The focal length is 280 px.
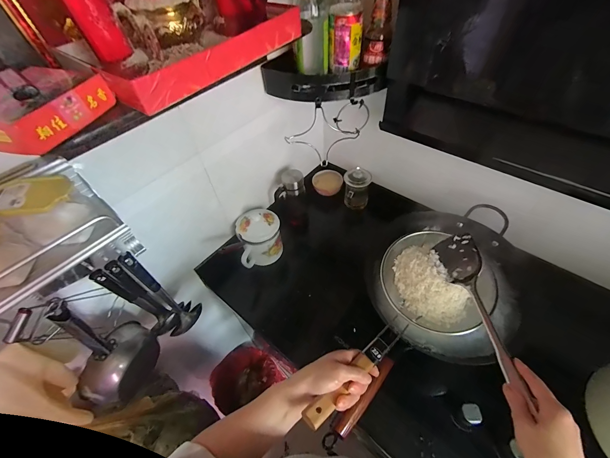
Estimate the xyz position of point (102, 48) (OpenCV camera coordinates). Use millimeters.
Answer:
(-263, -233, 368)

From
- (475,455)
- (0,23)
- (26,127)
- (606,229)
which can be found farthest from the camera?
(606,229)

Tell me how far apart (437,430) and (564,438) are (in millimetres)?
339

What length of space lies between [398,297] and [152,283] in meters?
0.487

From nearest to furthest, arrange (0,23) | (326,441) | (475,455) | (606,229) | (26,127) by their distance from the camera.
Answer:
(26,127) → (0,23) → (326,441) → (475,455) → (606,229)

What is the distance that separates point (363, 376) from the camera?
401 millimetres

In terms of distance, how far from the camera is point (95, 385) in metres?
0.534

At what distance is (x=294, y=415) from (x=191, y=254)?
1.726ft

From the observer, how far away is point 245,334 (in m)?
1.284

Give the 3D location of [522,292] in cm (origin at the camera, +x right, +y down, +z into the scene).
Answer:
(49.8, 14.6, 64.8)

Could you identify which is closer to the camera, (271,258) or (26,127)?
(26,127)

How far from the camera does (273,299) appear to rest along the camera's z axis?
1.096 metres

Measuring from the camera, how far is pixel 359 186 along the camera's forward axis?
3.025ft

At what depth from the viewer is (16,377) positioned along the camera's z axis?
0.433 metres

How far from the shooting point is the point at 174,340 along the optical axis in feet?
3.300

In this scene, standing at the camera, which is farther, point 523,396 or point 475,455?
point 475,455

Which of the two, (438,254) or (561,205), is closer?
(438,254)

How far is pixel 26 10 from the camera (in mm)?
368

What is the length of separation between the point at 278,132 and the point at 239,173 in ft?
0.516

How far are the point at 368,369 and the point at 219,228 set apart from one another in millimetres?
563

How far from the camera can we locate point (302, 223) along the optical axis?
102.2cm

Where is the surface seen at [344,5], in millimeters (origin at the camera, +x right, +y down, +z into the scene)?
(77, -441, 559)

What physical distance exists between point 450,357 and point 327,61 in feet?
2.207
